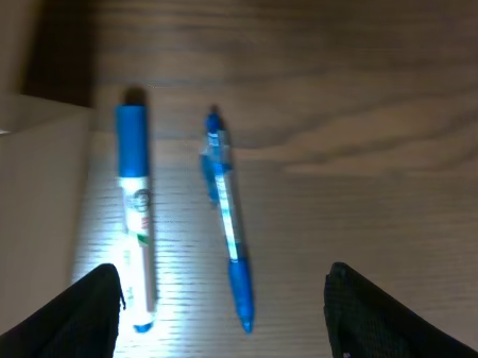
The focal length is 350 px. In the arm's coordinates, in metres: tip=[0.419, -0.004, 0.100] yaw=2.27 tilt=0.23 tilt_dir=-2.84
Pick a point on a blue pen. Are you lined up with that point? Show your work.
Blue pen: at (216, 157)
Going straight down, the gripper lands at: (205, 185)
Offset right in the image ≈ 0.006 m
Offset up in the image ≈ 0.017 m
Image right, in the arm's axes = (cos(yaw), sin(yaw)) = (cos(2.27), sin(2.27)) = (-0.644, 0.765)
Image up, in the arm's axes = (-sin(yaw), cos(yaw)) = (-0.765, -0.644)
Move = offset right × image right + offset up × image up = 0.006 × (-0.644, 0.765) + 0.017 × (-0.765, -0.644) = (-0.017, -0.006) m
New position = tip + move = (0.419, -0.004) + (-0.017, -0.006) = (0.402, -0.010) m
Distance to move = √((-0.017)² + (-0.006)²) = 0.018 m
Lined up (within 0.02 m)? 0.018 < 0.02, so yes
